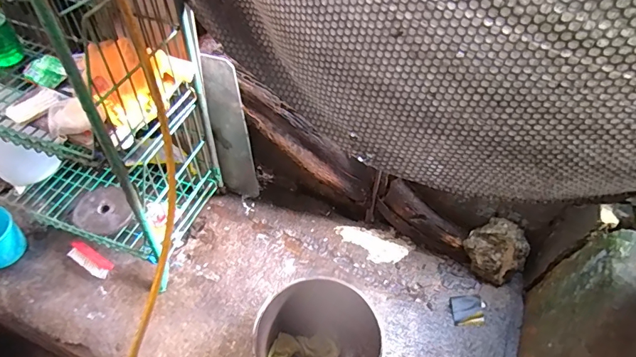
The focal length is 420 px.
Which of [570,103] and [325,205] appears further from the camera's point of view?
[325,205]

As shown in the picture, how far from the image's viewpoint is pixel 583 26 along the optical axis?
1.246ft

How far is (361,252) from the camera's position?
1110 mm

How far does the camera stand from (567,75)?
0.43 meters

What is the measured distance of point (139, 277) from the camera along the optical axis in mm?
1053

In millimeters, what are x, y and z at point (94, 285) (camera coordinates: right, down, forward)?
(-551, 264, 1040)

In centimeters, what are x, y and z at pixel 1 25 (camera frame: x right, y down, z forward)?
(-65.7, -31.7, 87.7)

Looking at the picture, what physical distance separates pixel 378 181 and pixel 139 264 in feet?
2.12

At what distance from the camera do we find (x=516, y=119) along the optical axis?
19.77 inches

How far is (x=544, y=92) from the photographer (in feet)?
1.49

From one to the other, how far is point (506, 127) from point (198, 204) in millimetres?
792

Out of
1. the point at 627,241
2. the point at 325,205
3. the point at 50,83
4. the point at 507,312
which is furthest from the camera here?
the point at 325,205

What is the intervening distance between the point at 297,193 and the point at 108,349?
604 mm

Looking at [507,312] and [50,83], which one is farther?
[507,312]

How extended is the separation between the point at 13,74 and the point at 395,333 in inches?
40.74

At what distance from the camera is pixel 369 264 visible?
1090mm

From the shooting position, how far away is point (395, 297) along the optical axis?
1.03 m

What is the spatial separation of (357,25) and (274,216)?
0.74m

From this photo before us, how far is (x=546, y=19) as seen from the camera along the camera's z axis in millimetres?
390

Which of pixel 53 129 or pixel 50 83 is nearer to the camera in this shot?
pixel 53 129

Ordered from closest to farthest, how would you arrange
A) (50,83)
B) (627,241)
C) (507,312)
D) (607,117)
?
(607,117), (627,241), (50,83), (507,312)

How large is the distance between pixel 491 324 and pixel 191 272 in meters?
0.74

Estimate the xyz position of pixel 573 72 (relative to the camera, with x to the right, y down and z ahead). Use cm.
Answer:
(25.5, -10.6, 42.1)
